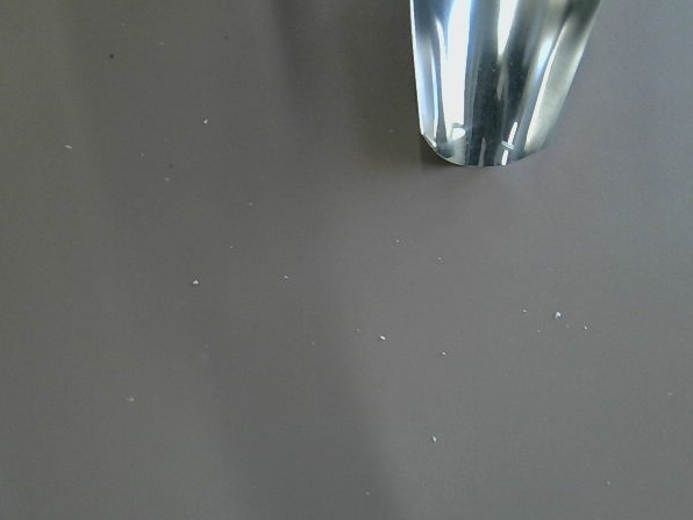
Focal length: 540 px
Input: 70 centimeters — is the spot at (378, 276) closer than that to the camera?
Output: yep
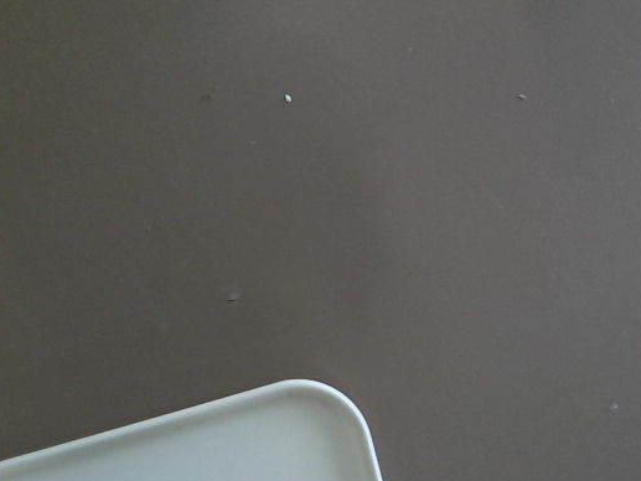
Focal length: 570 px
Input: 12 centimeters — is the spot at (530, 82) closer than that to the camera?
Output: nope
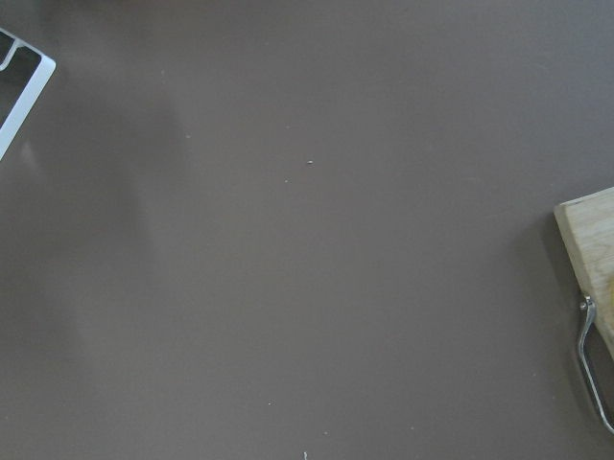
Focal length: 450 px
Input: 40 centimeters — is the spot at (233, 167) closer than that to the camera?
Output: yep
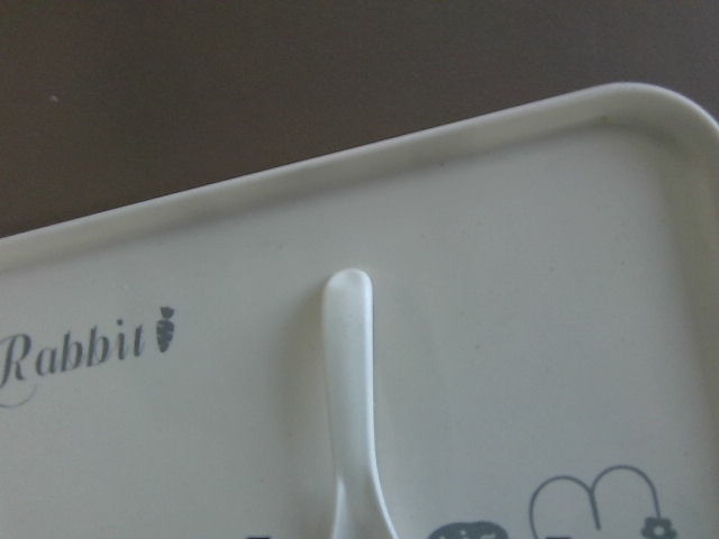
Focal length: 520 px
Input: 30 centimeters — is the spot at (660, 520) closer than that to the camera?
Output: yep
